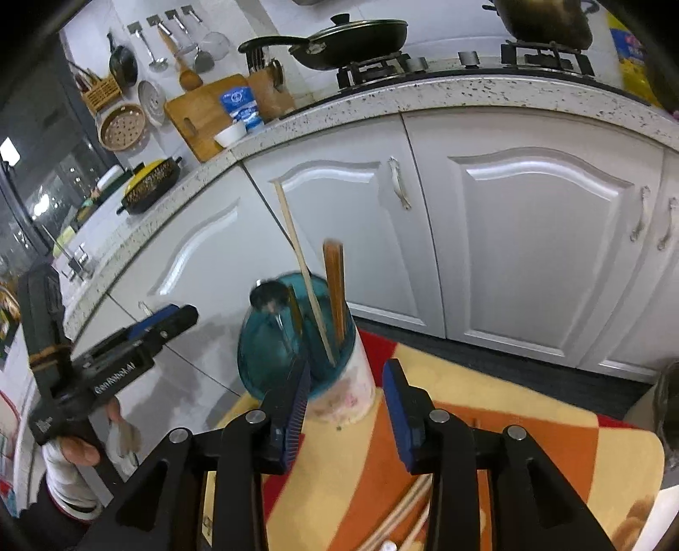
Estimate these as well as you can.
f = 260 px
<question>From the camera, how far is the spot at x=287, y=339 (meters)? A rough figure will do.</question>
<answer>~0.27 meters.</answer>
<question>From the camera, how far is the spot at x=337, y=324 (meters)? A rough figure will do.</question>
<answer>~0.19 meters.</answer>
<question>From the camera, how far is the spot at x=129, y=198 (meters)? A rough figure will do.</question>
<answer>~0.60 meters.</answer>
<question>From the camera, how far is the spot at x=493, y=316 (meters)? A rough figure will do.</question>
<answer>~0.58 meters.</answer>
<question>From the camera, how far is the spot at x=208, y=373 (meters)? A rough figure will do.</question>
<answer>~0.64 meters.</answer>
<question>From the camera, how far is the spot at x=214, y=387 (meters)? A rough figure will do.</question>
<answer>~0.66 meters.</answer>
